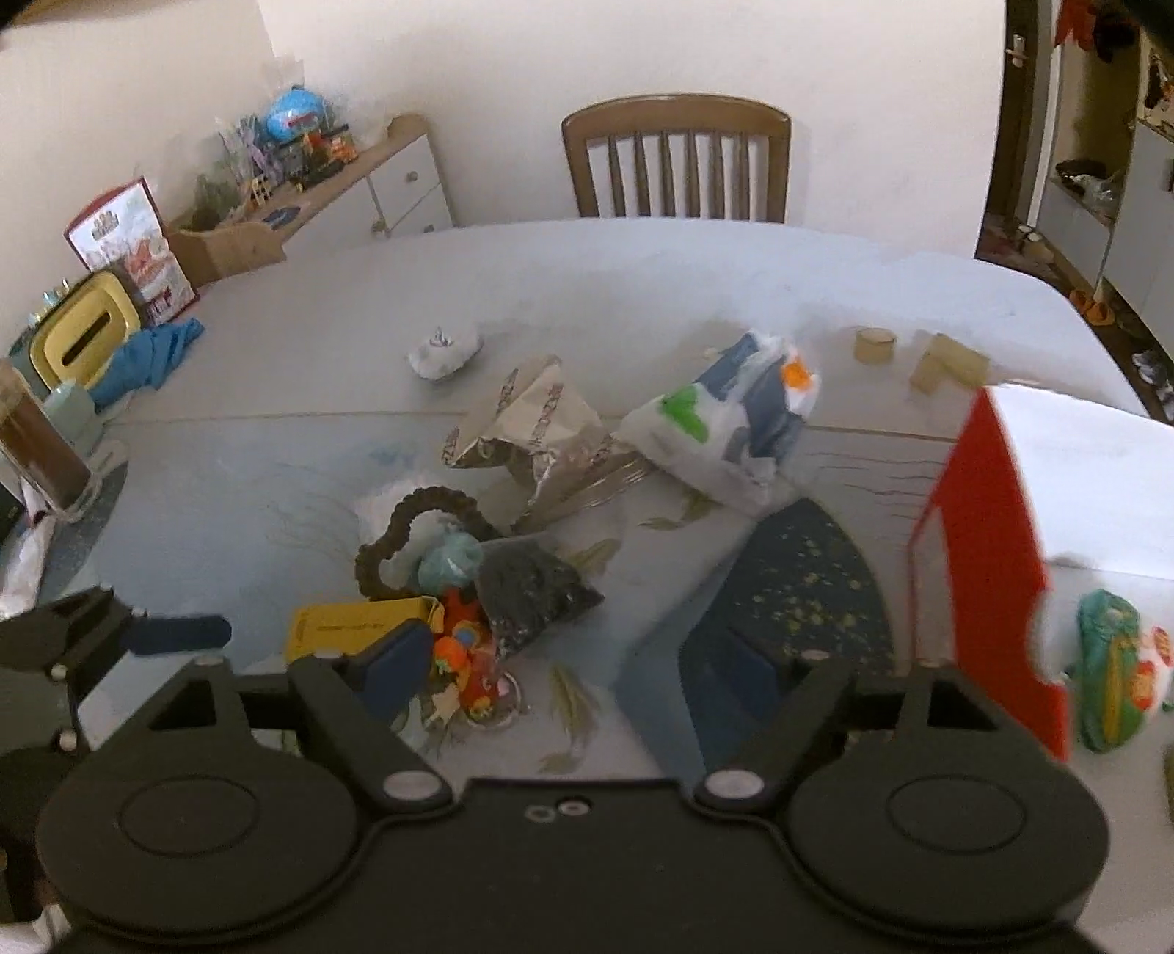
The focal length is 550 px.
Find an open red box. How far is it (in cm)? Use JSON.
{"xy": [984, 529], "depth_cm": 15.5}
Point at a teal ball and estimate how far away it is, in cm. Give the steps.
Location: (452, 562)
Opposite edges: (435, 595), (464, 532)
Span in the image = √((464 − 435)² + (595 − 532)²) = 69 px
Actual span ≈ 3.3 cm
Distance from the camera = focal length × actual span ÷ span in the image = 550 × 3.3 ÷ 69 = 26.3 cm
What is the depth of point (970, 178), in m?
0.817
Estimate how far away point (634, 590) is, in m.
0.257
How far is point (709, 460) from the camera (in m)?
0.249
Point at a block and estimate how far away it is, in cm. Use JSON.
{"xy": [953, 365], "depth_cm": 30.6}
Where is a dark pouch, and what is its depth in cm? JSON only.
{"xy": [529, 588], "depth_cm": 23.1}
